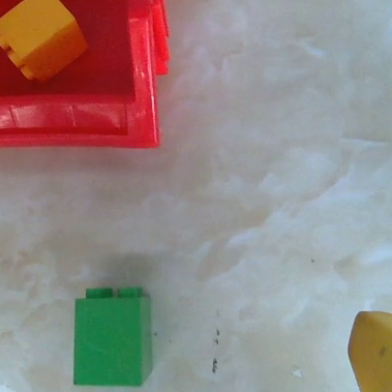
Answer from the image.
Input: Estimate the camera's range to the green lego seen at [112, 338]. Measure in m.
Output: Around 0.185 m.
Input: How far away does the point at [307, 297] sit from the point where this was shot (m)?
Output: Around 0.217 m.
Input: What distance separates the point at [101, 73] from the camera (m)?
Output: Around 0.244 m.
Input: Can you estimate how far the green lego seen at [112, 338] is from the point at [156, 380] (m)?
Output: Around 0.043 m.
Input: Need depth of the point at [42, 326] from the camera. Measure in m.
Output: Around 0.219 m.
